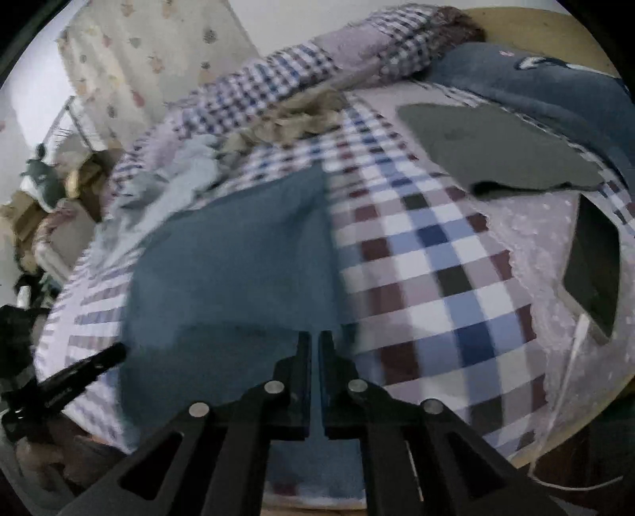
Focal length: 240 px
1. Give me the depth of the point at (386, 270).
approximately 17.6cm
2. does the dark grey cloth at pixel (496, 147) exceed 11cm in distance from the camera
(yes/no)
yes
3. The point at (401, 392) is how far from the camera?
approximately 12.1cm
